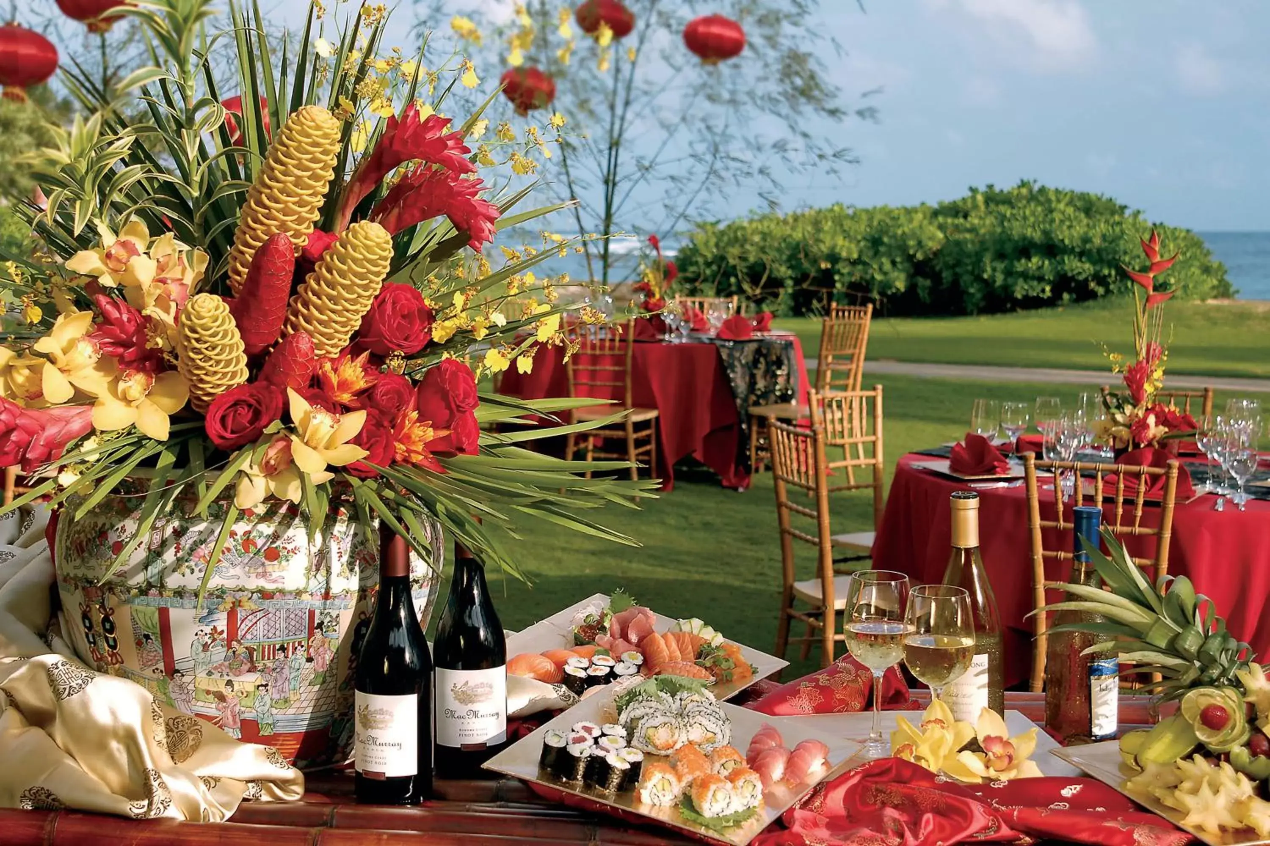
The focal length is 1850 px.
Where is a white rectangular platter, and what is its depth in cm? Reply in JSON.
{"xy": [563, 639], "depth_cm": 263.9}
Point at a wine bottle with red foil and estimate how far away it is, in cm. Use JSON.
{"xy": [394, 690], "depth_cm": 208.7}
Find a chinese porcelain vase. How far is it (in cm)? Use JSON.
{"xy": [240, 616], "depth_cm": 207.8}
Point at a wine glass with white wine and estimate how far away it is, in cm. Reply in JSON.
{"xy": [876, 634], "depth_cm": 224.3}
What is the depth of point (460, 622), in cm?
216.9
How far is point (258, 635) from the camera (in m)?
2.09
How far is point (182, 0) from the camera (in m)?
1.79
